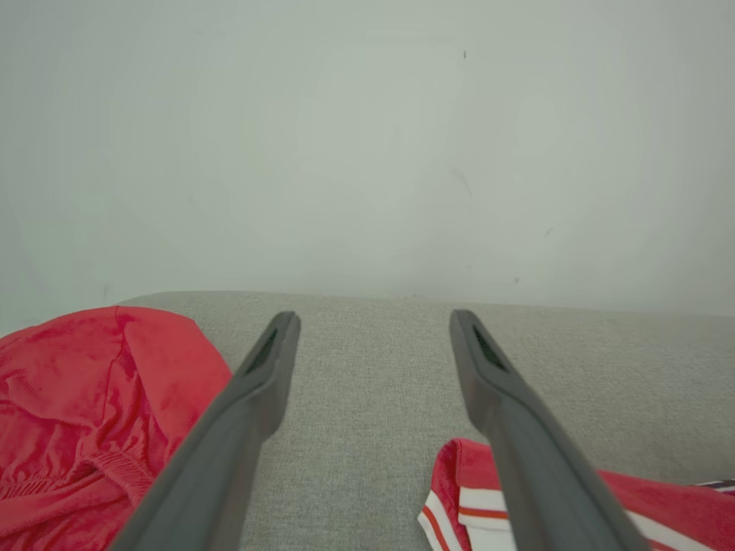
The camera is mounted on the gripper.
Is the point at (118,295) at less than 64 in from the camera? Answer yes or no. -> Yes
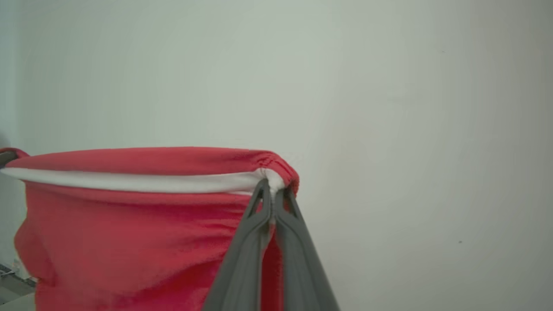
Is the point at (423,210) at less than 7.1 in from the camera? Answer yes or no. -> No
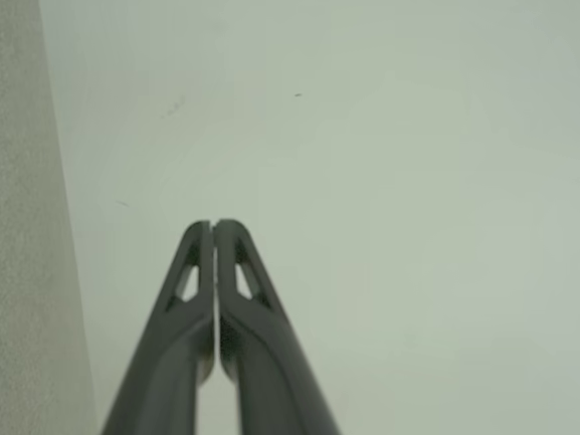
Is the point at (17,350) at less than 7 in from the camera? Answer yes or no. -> No
